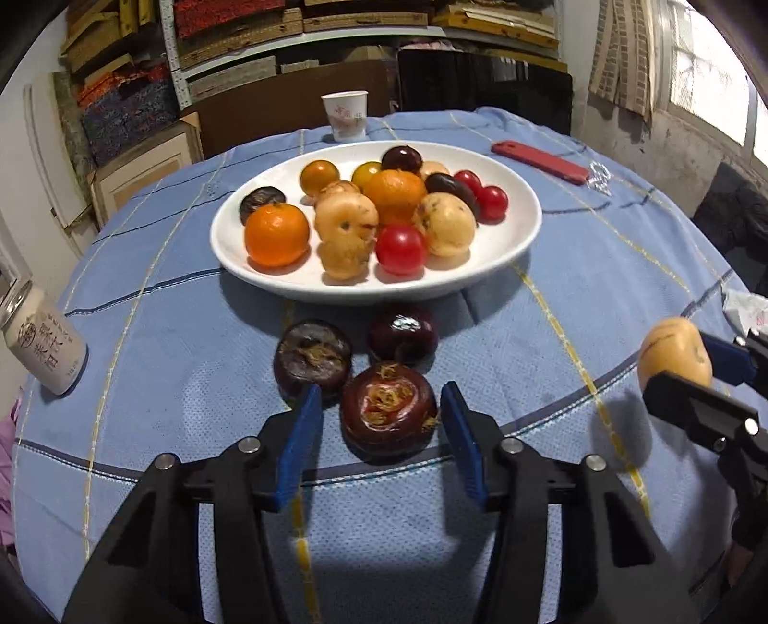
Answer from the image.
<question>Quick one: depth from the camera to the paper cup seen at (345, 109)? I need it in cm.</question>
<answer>37.0 cm.</answer>
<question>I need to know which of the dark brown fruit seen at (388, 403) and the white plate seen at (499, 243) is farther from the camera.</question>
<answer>The white plate.</answer>
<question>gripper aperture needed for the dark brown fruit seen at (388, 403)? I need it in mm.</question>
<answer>40 mm.</answer>
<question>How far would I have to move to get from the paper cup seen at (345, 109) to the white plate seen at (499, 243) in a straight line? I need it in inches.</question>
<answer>13.8 in.</answer>
